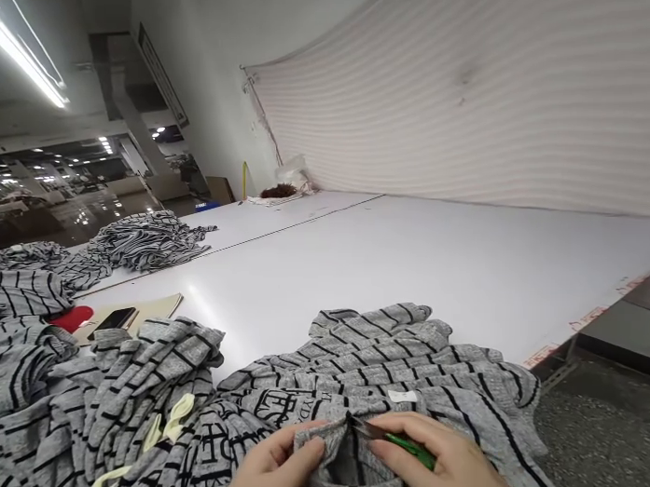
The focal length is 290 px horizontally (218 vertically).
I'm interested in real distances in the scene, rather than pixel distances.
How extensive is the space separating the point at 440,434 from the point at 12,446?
0.433 metres

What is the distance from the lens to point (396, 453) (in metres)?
0.217

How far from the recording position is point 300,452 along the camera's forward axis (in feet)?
0.734

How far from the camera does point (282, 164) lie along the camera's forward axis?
8.104ft

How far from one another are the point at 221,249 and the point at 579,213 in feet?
4.878

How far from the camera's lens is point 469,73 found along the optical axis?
1.148 m

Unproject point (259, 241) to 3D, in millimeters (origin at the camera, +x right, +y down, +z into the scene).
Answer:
(-348, -5, 1495)

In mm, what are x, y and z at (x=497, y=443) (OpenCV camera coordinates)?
(186, 289, 297)

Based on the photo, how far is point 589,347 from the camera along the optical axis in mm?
1457

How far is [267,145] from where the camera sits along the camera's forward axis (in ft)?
8.142

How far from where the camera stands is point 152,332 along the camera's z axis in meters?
0.376

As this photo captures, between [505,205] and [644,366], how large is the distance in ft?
3.852

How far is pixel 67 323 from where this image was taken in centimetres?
90.8

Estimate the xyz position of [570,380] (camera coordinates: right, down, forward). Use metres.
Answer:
(1.077, 0.812, 1.285)

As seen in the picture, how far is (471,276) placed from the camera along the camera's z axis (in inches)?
53.50
